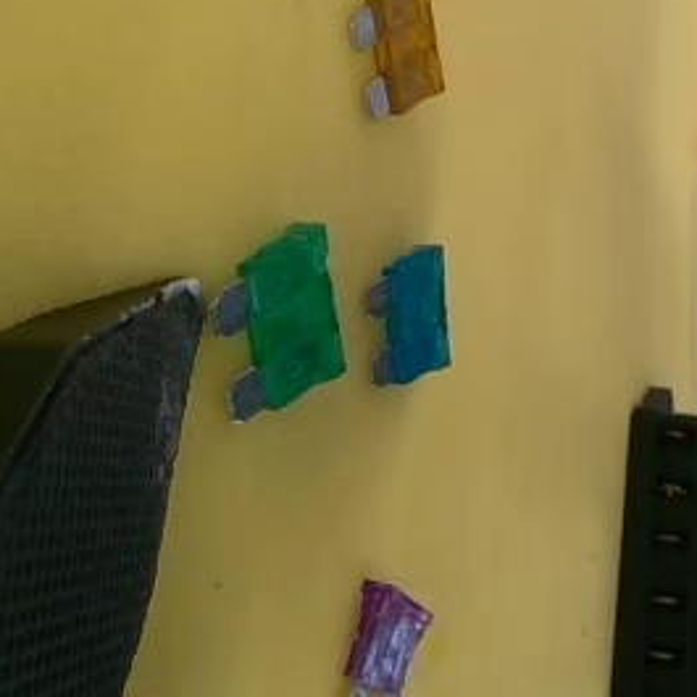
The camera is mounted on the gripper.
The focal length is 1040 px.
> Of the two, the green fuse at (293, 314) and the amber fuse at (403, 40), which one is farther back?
Looks like the amber fuse.
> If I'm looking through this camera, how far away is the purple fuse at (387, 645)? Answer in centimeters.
14.4 cm.
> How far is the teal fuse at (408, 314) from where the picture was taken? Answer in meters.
That's 0.153 m.
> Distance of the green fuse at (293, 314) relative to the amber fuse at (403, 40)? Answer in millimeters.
Best guess: 50 mm.
